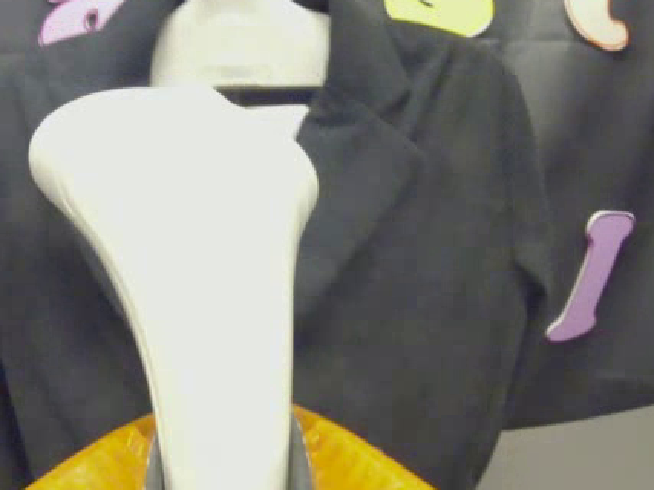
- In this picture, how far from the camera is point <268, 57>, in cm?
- 29.8 cm
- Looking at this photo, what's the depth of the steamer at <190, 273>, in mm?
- 124 mm
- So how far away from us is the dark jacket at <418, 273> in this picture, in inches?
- 11.9 in
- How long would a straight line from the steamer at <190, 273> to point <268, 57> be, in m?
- 0.228 m
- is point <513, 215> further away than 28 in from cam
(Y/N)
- N
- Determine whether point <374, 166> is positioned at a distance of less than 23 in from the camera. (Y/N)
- Y
